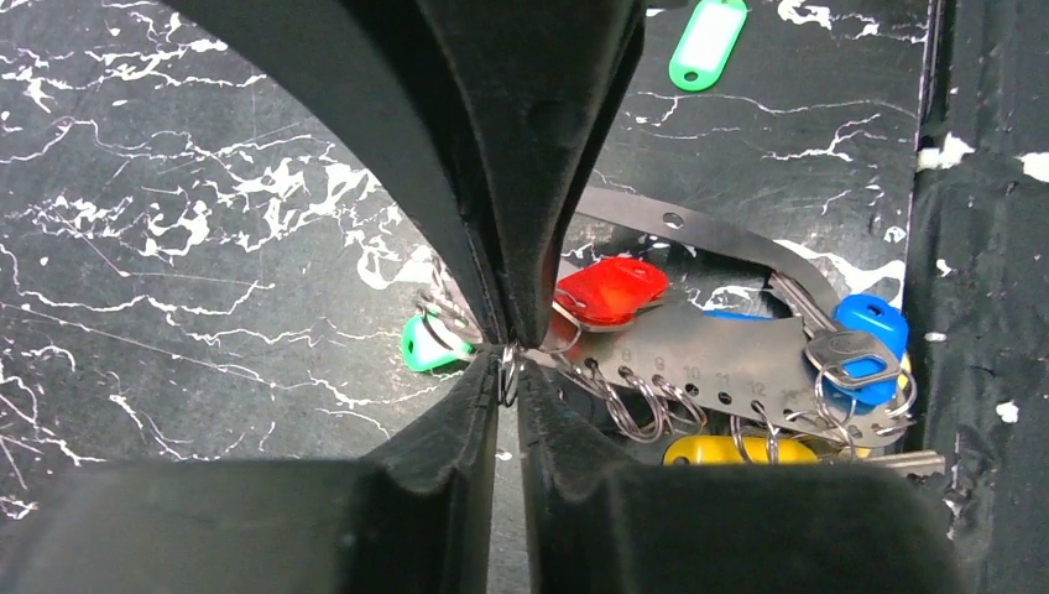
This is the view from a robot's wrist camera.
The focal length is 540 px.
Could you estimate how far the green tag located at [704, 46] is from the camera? 22.8 cm
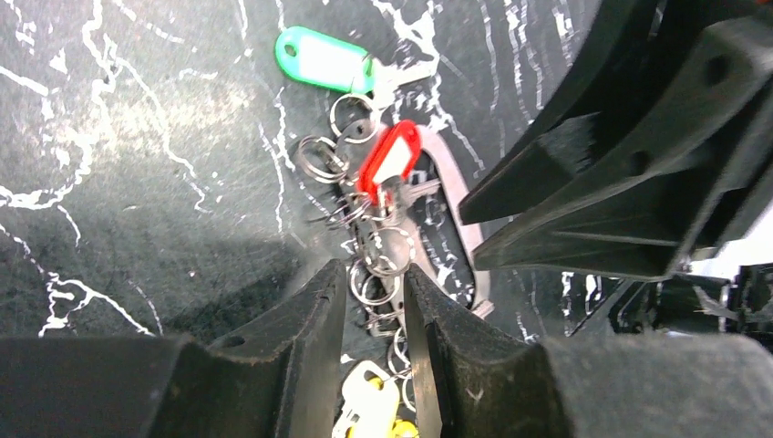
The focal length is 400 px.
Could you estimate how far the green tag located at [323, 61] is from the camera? 17.4 cm
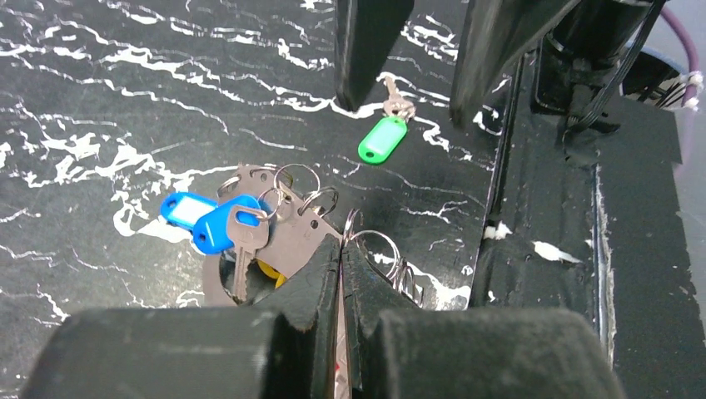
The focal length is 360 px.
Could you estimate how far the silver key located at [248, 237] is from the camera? 16.7 cm
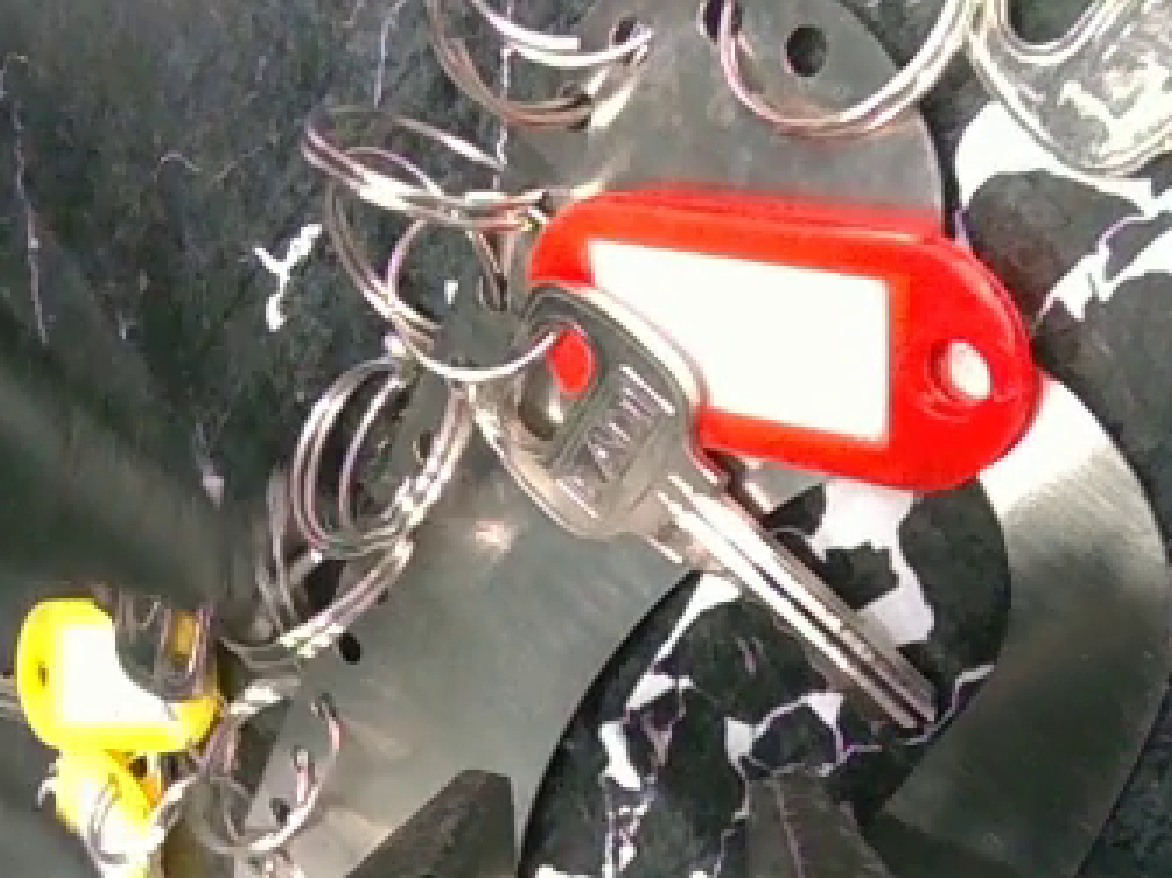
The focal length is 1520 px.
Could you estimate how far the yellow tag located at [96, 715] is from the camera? 21.7 cm
